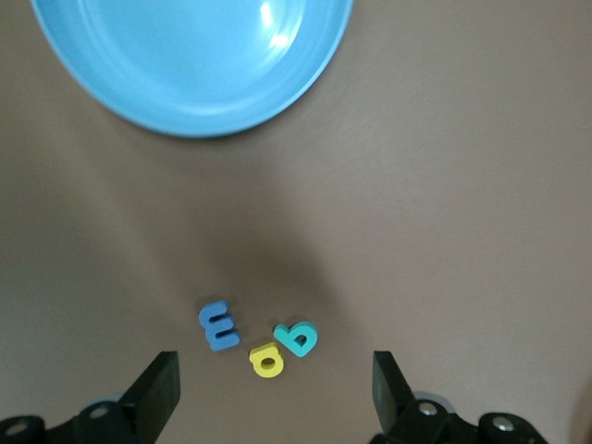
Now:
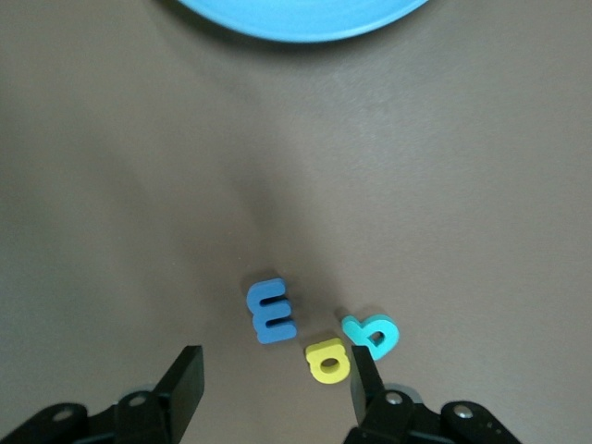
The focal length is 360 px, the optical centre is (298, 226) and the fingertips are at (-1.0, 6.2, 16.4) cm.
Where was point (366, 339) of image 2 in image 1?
[293, 341]
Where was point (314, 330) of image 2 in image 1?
[254, 337]
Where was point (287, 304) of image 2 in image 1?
[230, 319]
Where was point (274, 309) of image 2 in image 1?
[220, 324]
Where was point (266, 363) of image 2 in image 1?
[218, 365]
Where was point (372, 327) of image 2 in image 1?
[296, 332]
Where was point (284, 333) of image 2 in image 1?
[230, 341]
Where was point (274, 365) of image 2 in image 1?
[226, 367]
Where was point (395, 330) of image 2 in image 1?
[314, 333]
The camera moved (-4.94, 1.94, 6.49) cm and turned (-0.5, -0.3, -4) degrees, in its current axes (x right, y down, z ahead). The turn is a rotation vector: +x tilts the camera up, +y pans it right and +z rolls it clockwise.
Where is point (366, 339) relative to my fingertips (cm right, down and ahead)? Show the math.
Match in image 1: (293, 341)
Lens distortion: small
Corrected for the turn = (293, 341) rotated by (0.5, 0.3, 4) degrees = (287, 337)
Parallax in x = 287 - 366 = -79 px
Pixels from centre = 287 - 298 = -11 px
Depth = (focal length * move right - pixels from centre * move ahead) / parallax = (360 * (-4.94) - (-11) * 6.49) / (-79) = (-1778.4 - (-71.39)) / (-79) = -1707.01 / (-79) = 21.6 cm
Right of the camera = (x - centre x) * depth / focal length = (366 - 298) * 21.6 / 360 = 4.1 cm
Down from the camera = (y - centre y) * depth / focal length = (339 - 226) * 21.6 / 360 = 6.8 cm
Offset = (right, down, depth) - fingertips = (4.1, 6.8, 21.6) - (-1.0, 6.2, 16.4) = (5.1, 0.6, 5.2) cm
Is that point where the fingertips would close? no
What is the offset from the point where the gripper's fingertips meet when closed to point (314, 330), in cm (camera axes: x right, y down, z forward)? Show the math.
Match in image 1: (254, 337)
Lens distortion: small
Corrected for the turn = (254, 337) rotated by (0.5, 0.3, 4) degrees = (249, 330)
Parallax in x = 249 - 314 = -65 px
Pixels from centre = 249 - 298 = -49 px
Depth = (focal length * move right - pixels from centre * move ahead) / parallax = (360 * (-4.94) - (-49) * 6.49) / (-65) = (-1778.4 - (-318.01)) / (-65) = -1460.39 / (-65) = 22.5 cm
Right of the camera = (x - centre x) * depth / focal length = (314 - 298) * 22.5 / 360 = 1.0 cm
Down from the camera = (y - centre y) * depth / focal length = (330 - 226) * 22.5 / 360 = 6.5 cm
Offset = (right, down, depth) - fingertips = (1.0, 6.5, 22.5) - (-1.0, 6.2, 16.4) = (2.0, 0.3, 6.1) cm
Is that point where the fingertips would close? no
